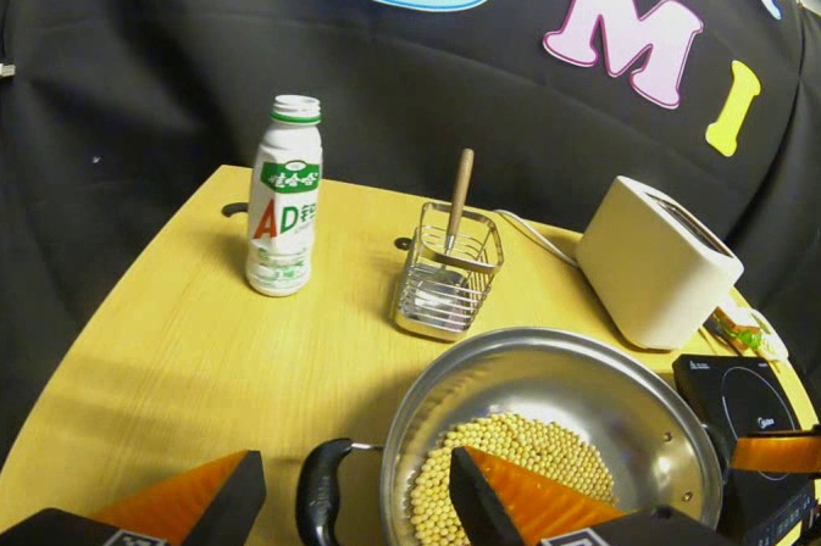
Tapping the white toaster on its right side as the camera sees it: will that move the white toaster away from the small bottle at pixel (x=284, y=182)? Answer: no
Which way should the camera turn, right or left, for the white toaster to still be visible after whatever is at the centre of the current view has left the frame? Answer: right
